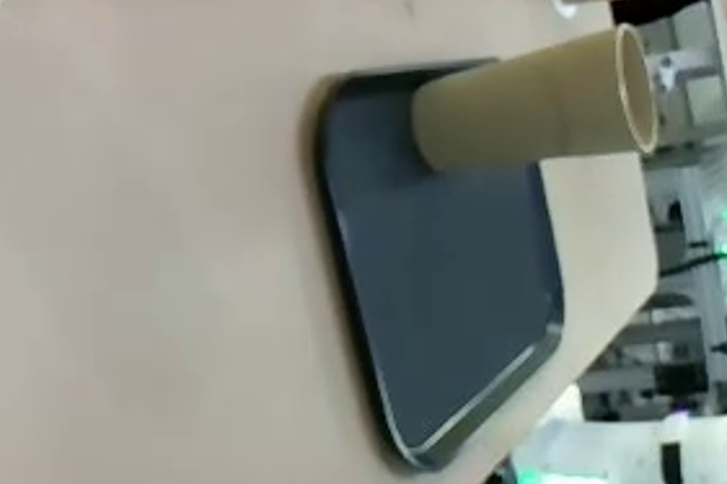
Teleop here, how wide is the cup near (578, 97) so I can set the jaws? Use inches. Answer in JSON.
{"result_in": 2.8}
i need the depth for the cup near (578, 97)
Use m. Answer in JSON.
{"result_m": 0.591}
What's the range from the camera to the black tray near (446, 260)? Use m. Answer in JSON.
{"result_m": 0.677}
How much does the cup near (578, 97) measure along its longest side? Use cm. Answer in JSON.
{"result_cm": 17.1}
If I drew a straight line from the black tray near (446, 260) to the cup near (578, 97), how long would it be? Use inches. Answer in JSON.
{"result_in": 6.2}
